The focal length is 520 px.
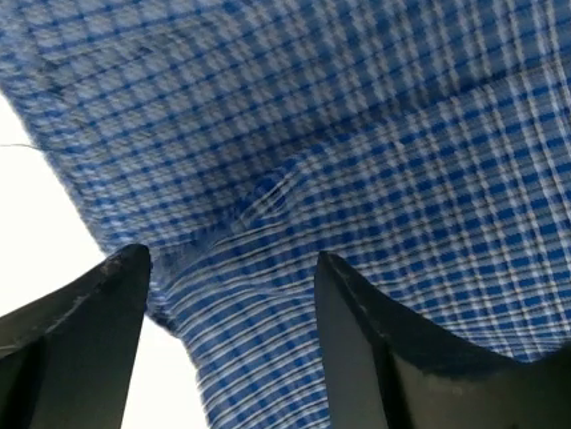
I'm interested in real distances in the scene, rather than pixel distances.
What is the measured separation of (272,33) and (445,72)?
0.050 metres

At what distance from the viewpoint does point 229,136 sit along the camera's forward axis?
0.165 metres

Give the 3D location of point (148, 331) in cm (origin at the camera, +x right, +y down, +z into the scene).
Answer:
(-5.7, 4.8, 21.5)

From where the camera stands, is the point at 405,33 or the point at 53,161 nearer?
the point at 405,33

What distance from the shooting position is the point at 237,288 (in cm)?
18.3

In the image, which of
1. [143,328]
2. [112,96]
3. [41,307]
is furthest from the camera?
[143,328]

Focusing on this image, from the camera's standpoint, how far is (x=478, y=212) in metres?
0.162

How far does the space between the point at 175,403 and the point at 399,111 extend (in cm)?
16.3

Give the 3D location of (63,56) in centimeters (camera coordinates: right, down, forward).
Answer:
(-7.2, -5.1, 16.3)

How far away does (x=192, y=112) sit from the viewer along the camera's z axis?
163mm

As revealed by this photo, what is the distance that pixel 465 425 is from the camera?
0.171ft

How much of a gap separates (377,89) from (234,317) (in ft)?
0.299

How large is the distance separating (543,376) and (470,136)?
121 mm

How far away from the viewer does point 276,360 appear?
0.187 metres

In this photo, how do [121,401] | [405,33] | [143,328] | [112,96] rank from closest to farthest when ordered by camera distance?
[121,401], [405,33], [112,96], [143,328]

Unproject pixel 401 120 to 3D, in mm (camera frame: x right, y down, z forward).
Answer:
(33, -27, 154)

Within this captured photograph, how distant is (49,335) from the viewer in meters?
0.081

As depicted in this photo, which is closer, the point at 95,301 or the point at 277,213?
the point at 95,301

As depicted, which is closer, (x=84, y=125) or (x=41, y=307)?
(x=41, y=307)

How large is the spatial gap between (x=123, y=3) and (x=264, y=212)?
0.258 ft

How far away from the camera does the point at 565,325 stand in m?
0.177

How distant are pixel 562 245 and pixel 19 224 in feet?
0.630

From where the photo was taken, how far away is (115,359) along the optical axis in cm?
11.4
